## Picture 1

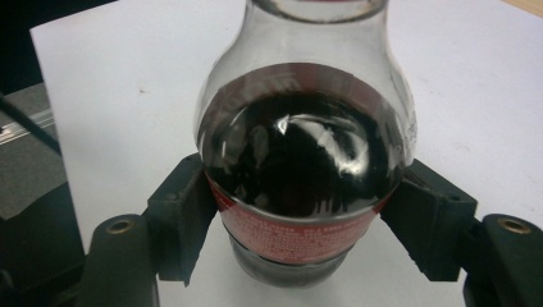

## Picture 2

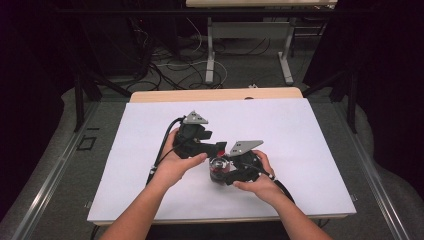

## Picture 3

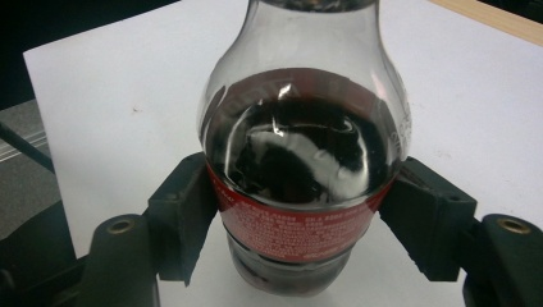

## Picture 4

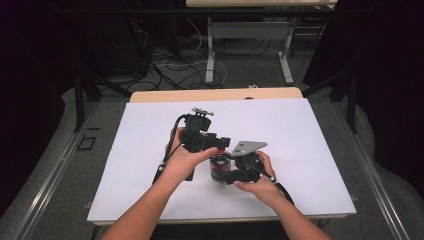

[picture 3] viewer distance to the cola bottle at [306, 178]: 6.8 cm
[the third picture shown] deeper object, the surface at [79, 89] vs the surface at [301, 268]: the surface at [79, 89]
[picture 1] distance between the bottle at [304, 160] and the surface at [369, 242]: 13.8 cm
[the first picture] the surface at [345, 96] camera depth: 6.7 cm
